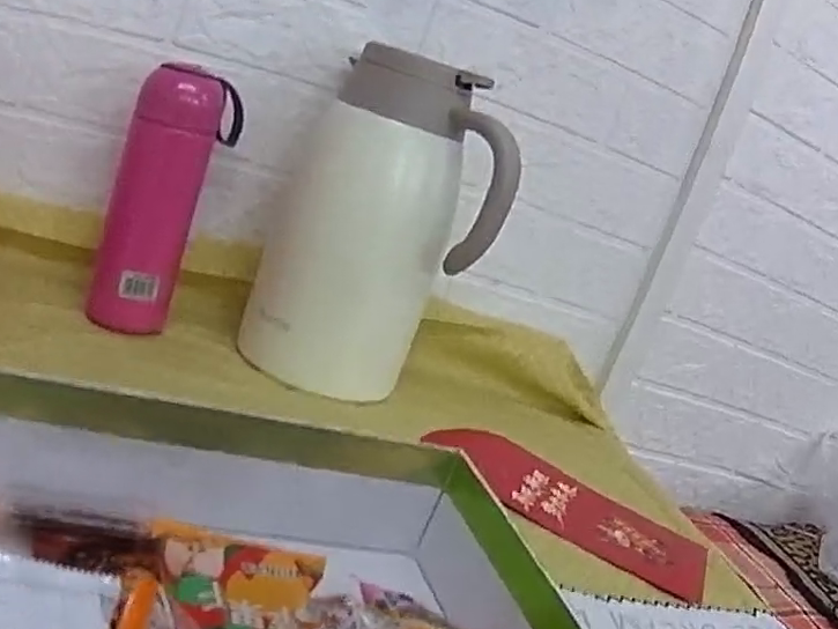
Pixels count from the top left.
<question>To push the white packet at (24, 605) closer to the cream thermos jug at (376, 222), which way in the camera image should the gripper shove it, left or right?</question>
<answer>right</answer>
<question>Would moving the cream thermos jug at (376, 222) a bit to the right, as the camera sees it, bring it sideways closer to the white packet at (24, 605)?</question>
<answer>no</answer>
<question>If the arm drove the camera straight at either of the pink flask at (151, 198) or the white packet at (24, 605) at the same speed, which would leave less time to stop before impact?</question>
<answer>the white packet</answer>
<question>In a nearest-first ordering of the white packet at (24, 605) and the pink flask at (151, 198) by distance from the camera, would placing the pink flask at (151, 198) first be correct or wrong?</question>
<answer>wrong</answer>
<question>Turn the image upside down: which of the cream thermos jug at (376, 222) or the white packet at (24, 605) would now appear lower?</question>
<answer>the cream thermos jug</answer>
